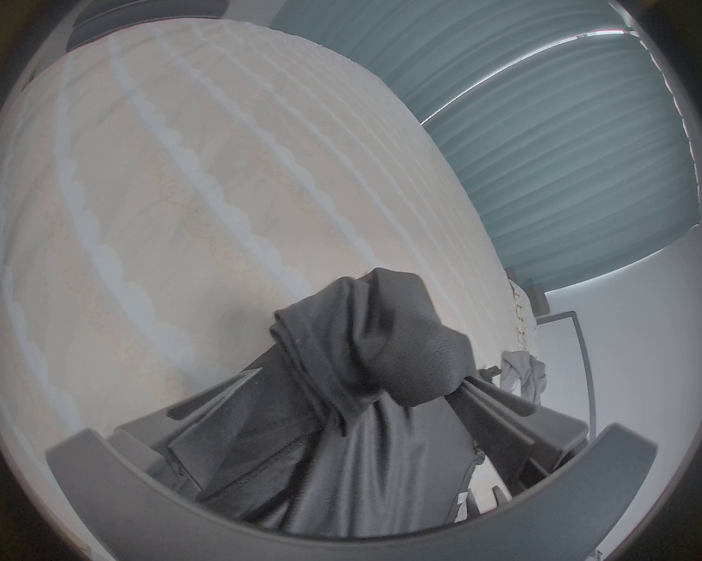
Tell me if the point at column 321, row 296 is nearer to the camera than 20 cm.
yes
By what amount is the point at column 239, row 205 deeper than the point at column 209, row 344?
3.0 cm
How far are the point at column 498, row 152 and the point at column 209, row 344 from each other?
152.1 cm
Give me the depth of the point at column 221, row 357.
8.0 cm
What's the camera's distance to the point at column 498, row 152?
85.4 cm
